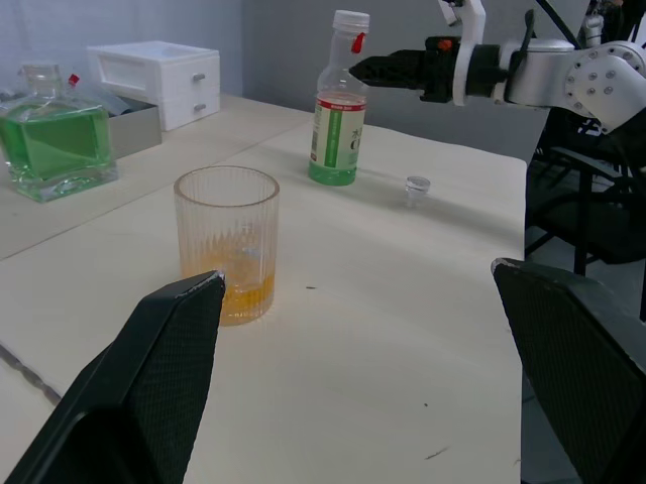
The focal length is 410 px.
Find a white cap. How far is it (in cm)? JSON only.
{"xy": [355, 22], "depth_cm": 42.4}
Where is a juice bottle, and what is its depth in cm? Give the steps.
Location: (339, 115)
Edge pixels: (317, 96), (366, 101)
Size in pixels = sqrt((366 - 317)^2 + (101 - 96)^2) = 49 px
True size: about 5.6 cm
Depth = focal length * true size / size in pixels = 410 * 5.6 / 49 = 46.9 cm
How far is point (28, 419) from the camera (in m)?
0.21
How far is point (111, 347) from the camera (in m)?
0.07
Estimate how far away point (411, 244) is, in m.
0.40
